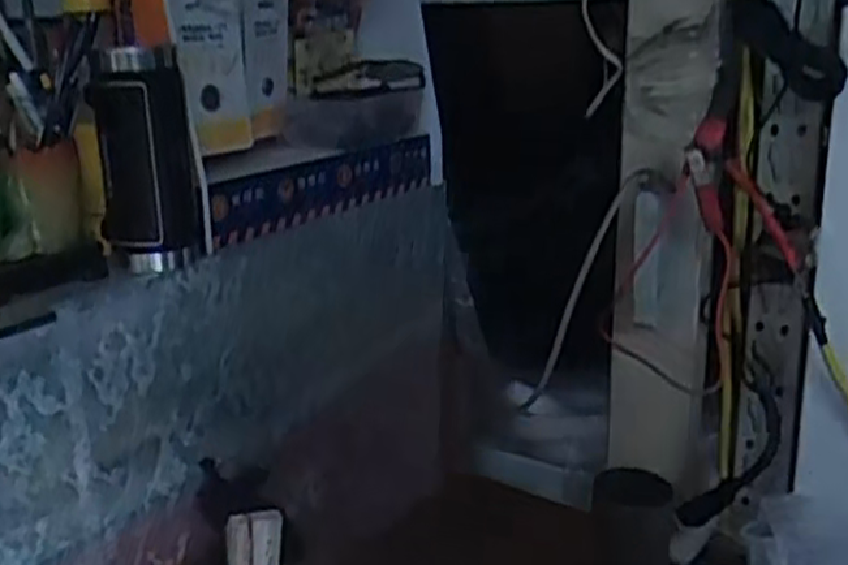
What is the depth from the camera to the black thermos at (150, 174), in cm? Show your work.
Edges: (128, 46), (157, 272)
Physical span across the line of sight ≈ 15.8 cm
Span in pixels = √((157 − 128)² + (272 − 46)²) = 228 px
Focal length ≈ 970 px
Depth = focal length × physical span ÷ span in pixels = 970 × 15.8 ÷ 228 = 67.2 cm
